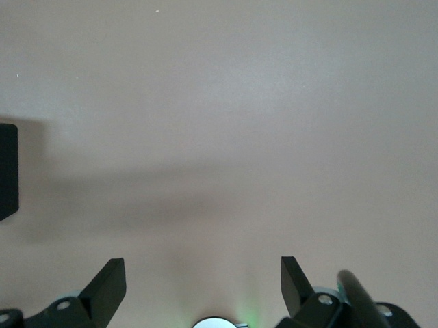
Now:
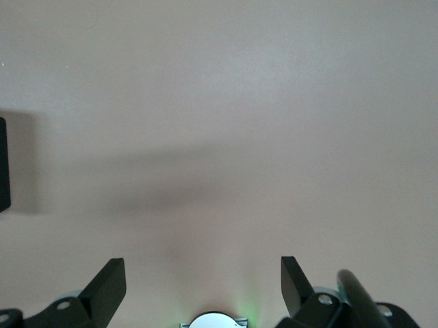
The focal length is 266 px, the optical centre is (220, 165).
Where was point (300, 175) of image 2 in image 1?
[298, 180]
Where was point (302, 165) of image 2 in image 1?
[299, 171]
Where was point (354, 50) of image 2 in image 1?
[346, 62]
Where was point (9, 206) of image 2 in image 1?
[16, 211]
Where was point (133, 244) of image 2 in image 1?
[135, 248]
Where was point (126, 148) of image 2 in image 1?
[131, 154]
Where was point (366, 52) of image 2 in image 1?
[358, 64]
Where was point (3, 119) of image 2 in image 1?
[15, 126]
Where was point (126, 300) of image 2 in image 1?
[128, 304]
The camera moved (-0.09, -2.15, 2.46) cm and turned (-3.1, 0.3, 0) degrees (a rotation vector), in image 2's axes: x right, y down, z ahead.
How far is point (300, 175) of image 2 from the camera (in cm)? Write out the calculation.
Match in image 1: (298, 180)
Lens distortion: small
Corrected for the turn = (298, 180) rotated by (3.1, -0.3, 0) degrees = (296, 166)
Disparity in y = 166 − 175 = -9 px, too small to triangulate
Depth ≈ 63.0 cm
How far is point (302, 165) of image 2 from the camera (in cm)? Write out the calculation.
Match in image 1: (299, 171)
Lens distortion: small
Corrected for the turn = (299, 171) rotated by (3.1, -0.3, 0) degrees = (298, 157)
Disparity in y = 157 − 165 = -8 px, too small to triangulate
Depth ≈ 62.5 cm
